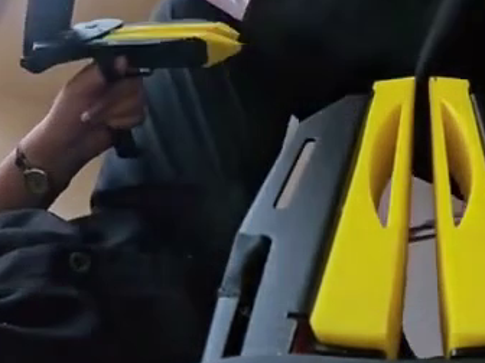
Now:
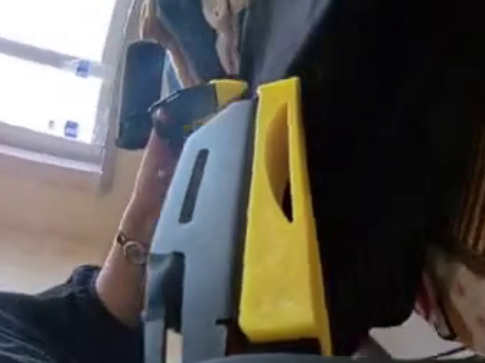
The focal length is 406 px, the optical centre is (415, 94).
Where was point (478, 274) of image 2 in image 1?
out of view
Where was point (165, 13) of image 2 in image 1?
out of view
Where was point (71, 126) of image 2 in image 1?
out of view
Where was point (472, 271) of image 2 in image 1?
out of view
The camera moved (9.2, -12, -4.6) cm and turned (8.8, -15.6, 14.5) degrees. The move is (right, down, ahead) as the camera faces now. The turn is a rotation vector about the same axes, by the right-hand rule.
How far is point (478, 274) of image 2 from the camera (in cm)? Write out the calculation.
In image 1: out of view, so can't triangulate
Depth ≈ 18.1 cm
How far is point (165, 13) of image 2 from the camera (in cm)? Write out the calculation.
In image 1: out of view, so can't triangulate
Depth ≈ 51.4 cm
